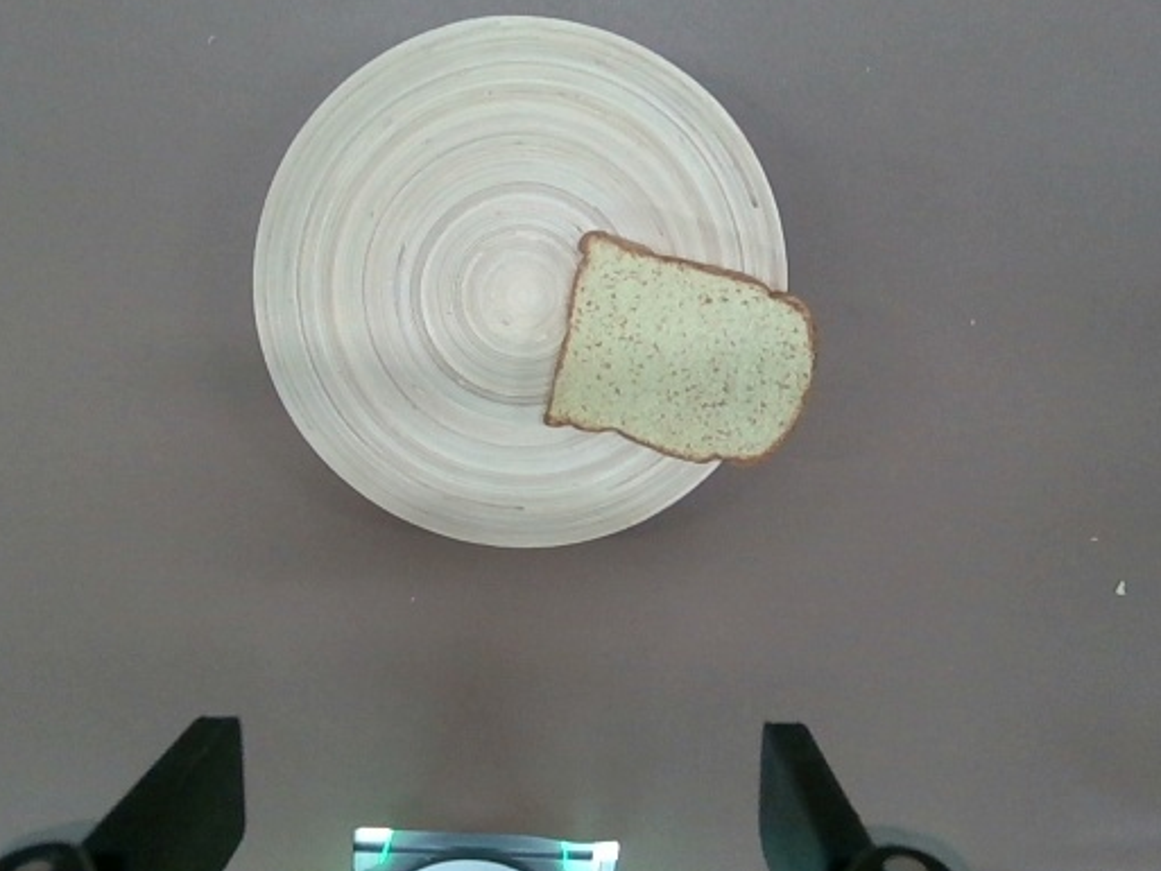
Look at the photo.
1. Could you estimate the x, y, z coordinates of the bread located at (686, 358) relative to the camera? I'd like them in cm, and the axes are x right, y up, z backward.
(7.0, 2.8, -49.2)
